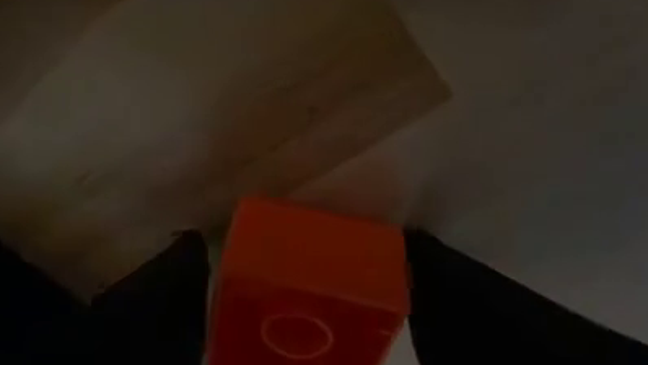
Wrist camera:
Prompt: Less than 13cm between the lens and the small orange-red block at 306,299? Yes or no?
Response: yes

Prompt: Estimate the true distance between the small orange-red block at 306,299 and the surface at 261,85. Answer in cm. Answer in a sentence.
Response: I get 3.6cm.

Prompt: Guess how far the surface at 362,17 is from the lens. Answer in cm. Tell me briefly.
Response: 7.9cm or so.

Prompt: does the camera sit more than 17cm from the surface at 429,155
Yes or no?
Response: no

Prompt: What's the camera depth reading for the surface at 261,85 in cm? Tell me briefly.
Response: 8.7cm from the camera.

